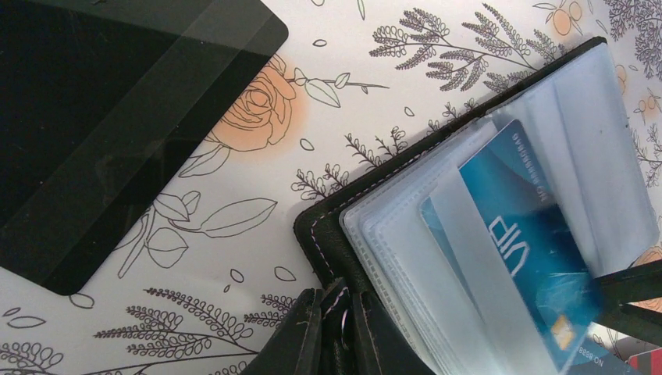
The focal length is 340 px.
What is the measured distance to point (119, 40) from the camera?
0.078 metres

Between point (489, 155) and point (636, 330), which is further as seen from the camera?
point (636, 330)

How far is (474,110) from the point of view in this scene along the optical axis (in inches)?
4.78

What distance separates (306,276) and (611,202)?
137 millimetres

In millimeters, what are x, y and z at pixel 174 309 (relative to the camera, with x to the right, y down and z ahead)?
(-39, 31, 83)

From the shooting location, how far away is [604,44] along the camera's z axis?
146 millimetres

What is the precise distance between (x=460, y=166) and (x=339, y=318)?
5.8 cm

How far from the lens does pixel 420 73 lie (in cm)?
11.3

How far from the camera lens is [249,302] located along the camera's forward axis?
91 millimetres

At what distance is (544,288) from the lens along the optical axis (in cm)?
11.8

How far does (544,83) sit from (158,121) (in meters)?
0.133

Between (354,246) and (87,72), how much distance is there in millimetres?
76

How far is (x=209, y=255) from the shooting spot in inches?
3.41

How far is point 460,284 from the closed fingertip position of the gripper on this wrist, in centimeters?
3.8

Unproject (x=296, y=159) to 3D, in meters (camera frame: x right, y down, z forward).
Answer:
(-0.010, -0.008, 0.096)

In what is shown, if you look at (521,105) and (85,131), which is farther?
(521,105)

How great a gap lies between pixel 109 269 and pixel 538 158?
0.447 feet

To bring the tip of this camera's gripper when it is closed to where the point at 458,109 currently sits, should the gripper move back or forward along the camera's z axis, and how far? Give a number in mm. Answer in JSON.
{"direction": "forward", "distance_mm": 24}

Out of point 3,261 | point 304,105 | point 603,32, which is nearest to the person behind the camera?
point 3,261

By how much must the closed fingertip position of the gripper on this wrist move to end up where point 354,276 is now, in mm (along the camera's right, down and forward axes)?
(4, -9, -1)

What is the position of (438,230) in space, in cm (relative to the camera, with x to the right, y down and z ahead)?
(3.1, 1.3, 9.9)

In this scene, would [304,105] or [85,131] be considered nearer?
[85,131]

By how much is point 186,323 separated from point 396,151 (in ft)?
0.254

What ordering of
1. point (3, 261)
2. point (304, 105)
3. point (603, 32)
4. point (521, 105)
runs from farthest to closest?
point (603, 32) > point (521, 105) > point (304, 105) > point (3, 261)

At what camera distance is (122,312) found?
0.259 ft

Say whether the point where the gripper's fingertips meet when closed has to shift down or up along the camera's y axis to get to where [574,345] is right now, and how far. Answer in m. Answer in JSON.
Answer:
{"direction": "down", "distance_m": 0.025}

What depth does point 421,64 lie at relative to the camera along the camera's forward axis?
0.370ft
